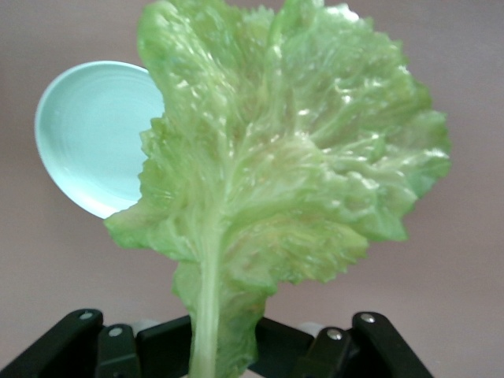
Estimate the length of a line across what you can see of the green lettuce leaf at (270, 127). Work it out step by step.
Real size ≈ 10.6 cm
Edge pixels: (125, 247), (383, 34)
Size in the image = √((383 − 125)² + (247 − 34)²) = 335 px
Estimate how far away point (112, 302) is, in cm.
49.6
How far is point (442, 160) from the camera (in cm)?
8.5
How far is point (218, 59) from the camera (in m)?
0.09
